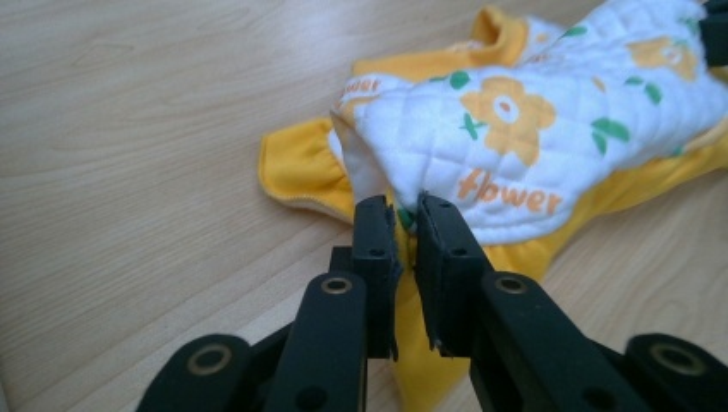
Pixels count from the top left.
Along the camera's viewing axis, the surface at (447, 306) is 7.5 centimeters out.
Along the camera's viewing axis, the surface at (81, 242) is 15.0 centimeters out.
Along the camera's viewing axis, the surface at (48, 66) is 19.5 centimeters out.
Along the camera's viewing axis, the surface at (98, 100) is 18.7 centimeters out.
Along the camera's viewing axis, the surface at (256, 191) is 17.0 centimeters out.
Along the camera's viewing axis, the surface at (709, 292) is 16.8 centimeters out.
